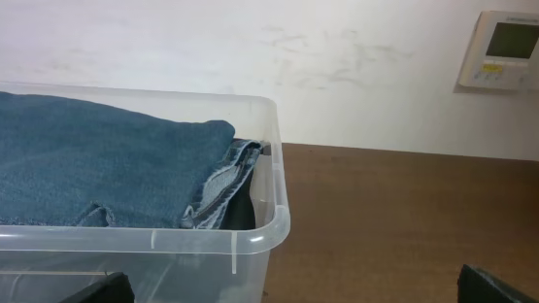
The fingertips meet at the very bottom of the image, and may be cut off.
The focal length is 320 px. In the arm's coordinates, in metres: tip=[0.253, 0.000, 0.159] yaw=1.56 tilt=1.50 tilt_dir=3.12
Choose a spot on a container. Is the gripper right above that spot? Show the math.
Container: at (37, 263)
Spot straight below the gripper: below the picture
Error right in the picture ≈ -0.133 m
Error up in the picture ≈ 0.064 m
Picture right, in the arm's axes = (cos(yaw), sin(yaw)) = (cos(1.56), sin(1.56)) = (0.011, 1.000)
Picture up, in the arm's axes = (-sin(yaw), cos(yaw)) = (-1.000, 0.011)
Move = error right · picture right + error up · picture up = -0.133 · (0.011, 1.000) + 0.064 · (-1.000, 0.011) = (-0.065, -0.132) m
New position = tip + move = (0.253, 0.000) + (-0.065, -0.132) = (0.188, -0.132) m
Distance to move = √((-0.065)² + (-0.132)²) = 0.147 m
Lined up (within 0.02 m)? 0.147 ≥ 0.02, so no
